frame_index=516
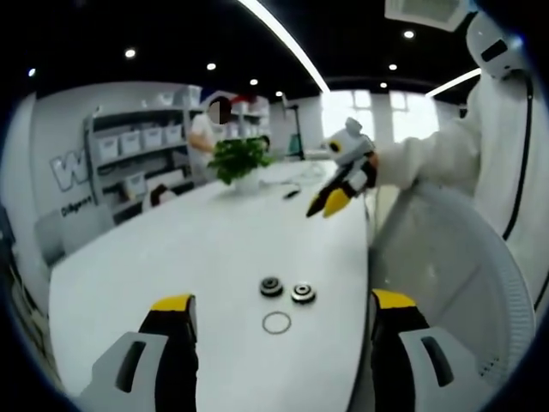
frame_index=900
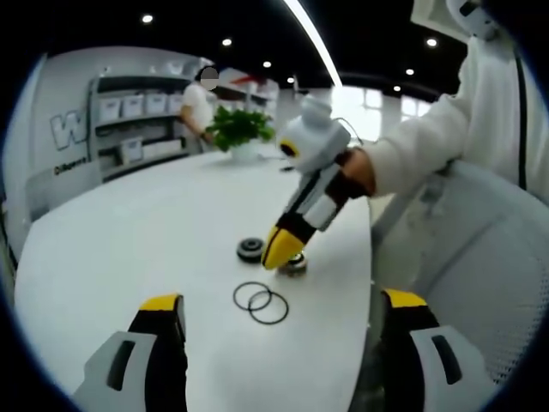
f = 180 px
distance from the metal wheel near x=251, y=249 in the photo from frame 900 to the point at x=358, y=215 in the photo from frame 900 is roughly 27.1cm
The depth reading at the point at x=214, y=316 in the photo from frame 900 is 16.1cm.
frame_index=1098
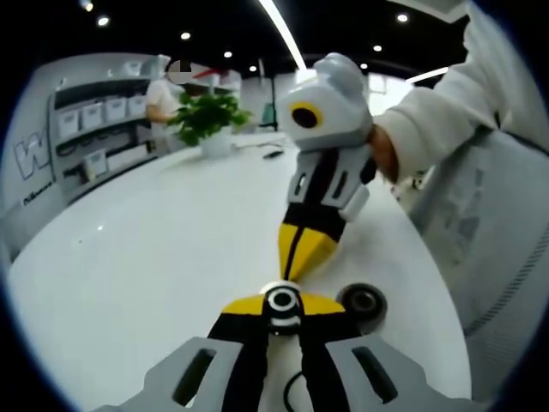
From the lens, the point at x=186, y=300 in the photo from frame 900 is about 17.5cm away.
